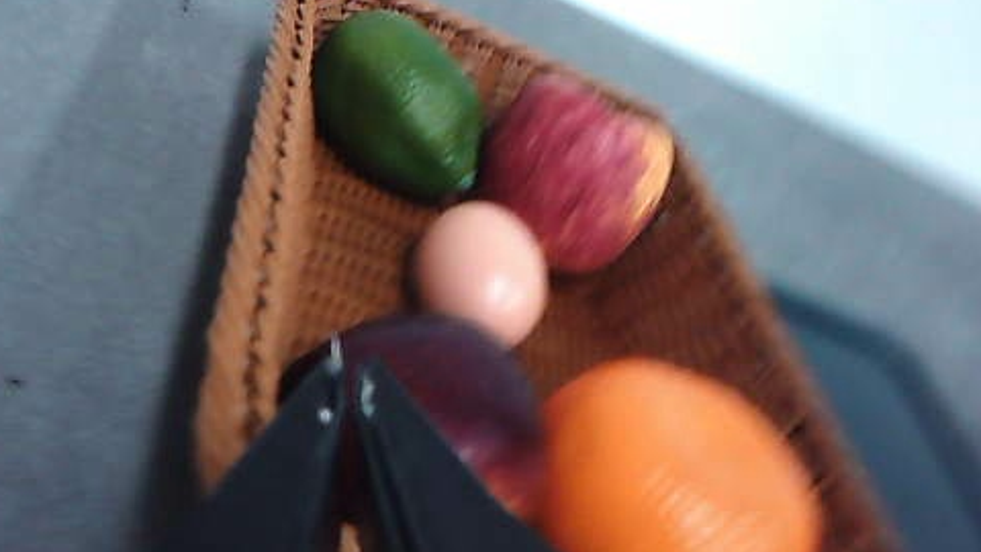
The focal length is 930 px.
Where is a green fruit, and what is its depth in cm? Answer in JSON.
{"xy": [399, 103], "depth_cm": 35.3}
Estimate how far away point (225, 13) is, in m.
0.463
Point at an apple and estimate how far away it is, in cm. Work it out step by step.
Pixel: (577, 168)
Opposite edges: (489, 138), (653, 220)
Size in pixels = sqrt((653 - 489)^2 + (220 - 138)^2) = 183 px
Real size ≈ 7.1 cm
Distance from the camera = focal length * real size / size in pixels = 930 * 7.1 / 183 = 36.1 cm
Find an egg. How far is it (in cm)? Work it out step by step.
Pixel: (481, 270)
Opposite edges: (421, 239), (546, 296)
Size in pixels = sqrt((546 - 421)^2 + (296 - 239)^2) = 137 px
Real size ≈ 4.5 cm
Distance from the camera = focal length * real size / size in pixels = 930 * 4.5 / 137 = 30.5 cm
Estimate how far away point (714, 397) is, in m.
0.259
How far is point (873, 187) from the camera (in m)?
0.747
